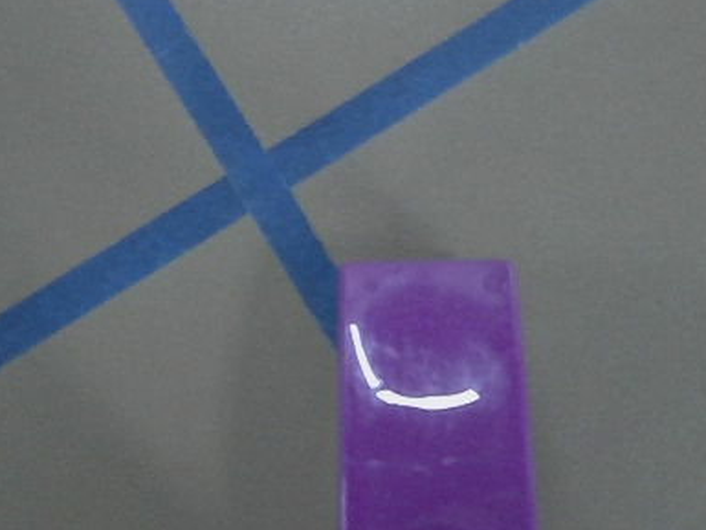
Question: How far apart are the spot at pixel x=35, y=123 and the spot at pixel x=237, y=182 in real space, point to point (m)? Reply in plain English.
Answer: Taking depth into account, the spot at pixel x=35, y=123 and the spot at pixel x=237, y=182 are 0.047 meters apart.

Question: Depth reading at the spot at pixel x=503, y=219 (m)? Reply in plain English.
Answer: Looking through the camera, the spot at pixel x=503, y=219 is about 0.182 meters away.

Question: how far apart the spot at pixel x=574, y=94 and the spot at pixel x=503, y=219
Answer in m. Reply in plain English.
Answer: The spot at pixel x=503, y=219 lies at a distance from the spot at pixel x=574, y=94 of about 0.032 meters.

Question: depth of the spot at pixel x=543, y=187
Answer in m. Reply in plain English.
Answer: The camera is separated from the spot at pixel x=543, y=187 by 0.182 meters.

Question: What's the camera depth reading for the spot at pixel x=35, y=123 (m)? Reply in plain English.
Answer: Measured from the camera, the spot at pixel x=35, y=123 is 0.189 meters away.

